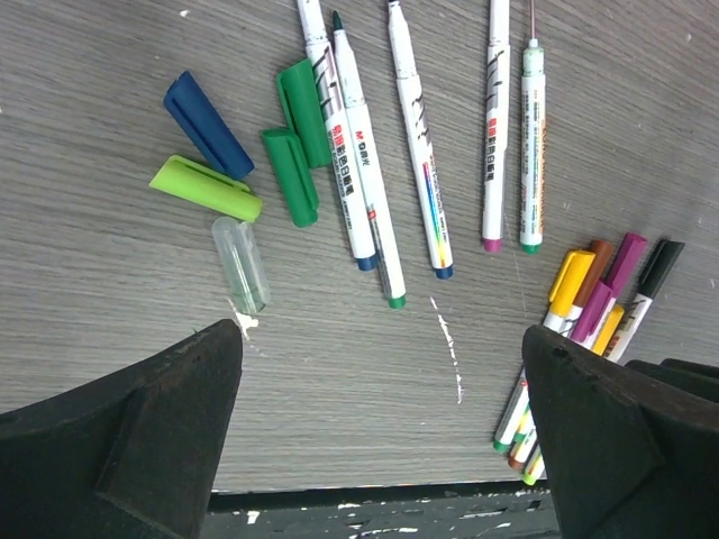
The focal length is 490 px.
pixel (374, 326) distance from lens: 253 mm
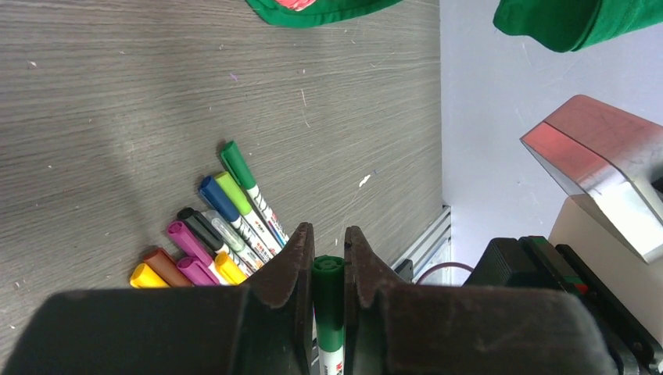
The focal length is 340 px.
pixel (49, 246) distance from lens: 184 mm
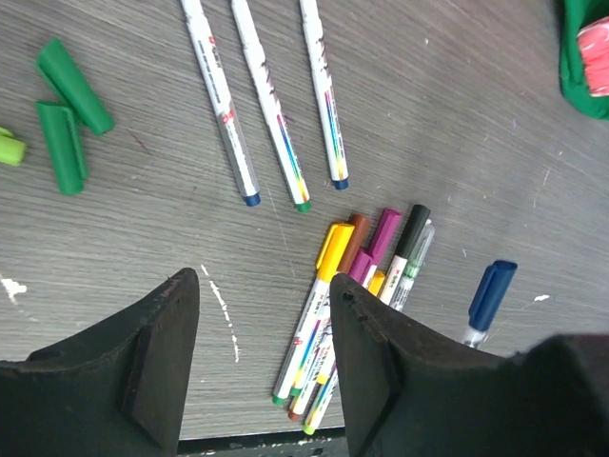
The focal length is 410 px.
pixel (139, 364) distance from lens: 78 mm
